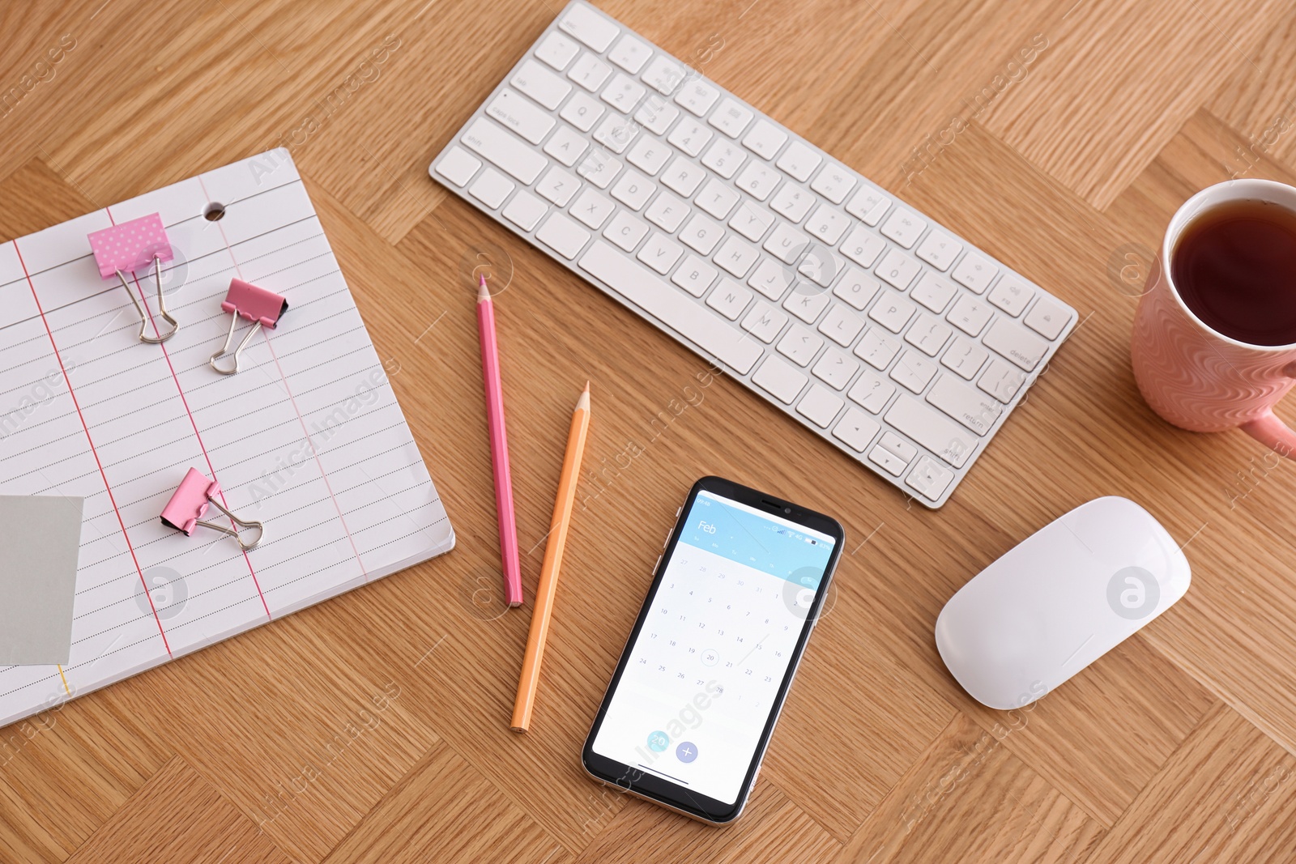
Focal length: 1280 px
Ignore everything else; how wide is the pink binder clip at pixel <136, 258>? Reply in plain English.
Around 1.4 in, I'd say.
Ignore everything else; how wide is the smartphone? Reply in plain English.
Around 2.8 in, I'd say.
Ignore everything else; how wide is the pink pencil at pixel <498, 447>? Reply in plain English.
Around 0.3 in, I'd say.
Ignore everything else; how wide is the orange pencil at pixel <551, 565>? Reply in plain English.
Around 0.3 in, I'd say.
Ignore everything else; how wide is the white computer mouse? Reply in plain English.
Around 2.3 in, I'd say.
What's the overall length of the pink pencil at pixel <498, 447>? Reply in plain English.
5.9 in or so.
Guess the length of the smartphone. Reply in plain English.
It's about 5.6 in long.
